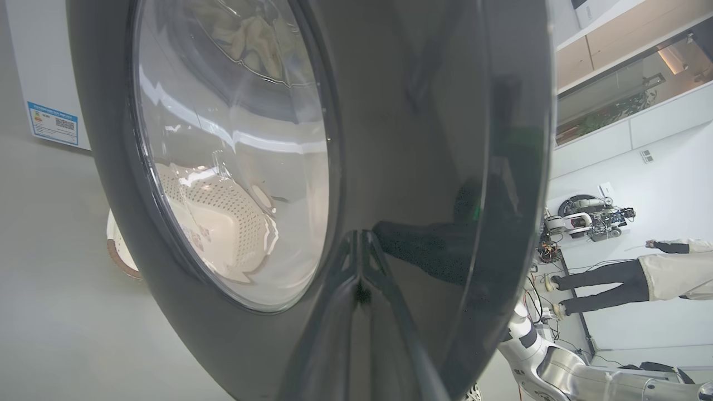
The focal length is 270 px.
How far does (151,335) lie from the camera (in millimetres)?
528

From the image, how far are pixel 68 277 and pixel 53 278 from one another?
0.022m

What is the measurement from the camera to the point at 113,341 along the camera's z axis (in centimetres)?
48.9

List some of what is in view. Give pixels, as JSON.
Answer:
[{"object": "person", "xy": [640, 278]}, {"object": "blue energy label", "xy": [53, 122]}]

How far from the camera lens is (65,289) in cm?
47.4

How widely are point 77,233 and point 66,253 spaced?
0.139ft

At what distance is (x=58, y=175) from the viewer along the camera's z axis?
52.8 cm

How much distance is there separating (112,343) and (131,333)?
0.105ft

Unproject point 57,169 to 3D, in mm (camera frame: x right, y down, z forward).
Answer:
(-618, -53, 529)

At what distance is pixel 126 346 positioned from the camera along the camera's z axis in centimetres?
49.7

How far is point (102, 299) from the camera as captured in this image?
1.649 feet

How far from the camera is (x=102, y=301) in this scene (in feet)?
1.645

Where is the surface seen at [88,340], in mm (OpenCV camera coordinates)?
(-489, 267, 467)

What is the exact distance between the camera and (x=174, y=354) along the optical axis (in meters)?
0.539
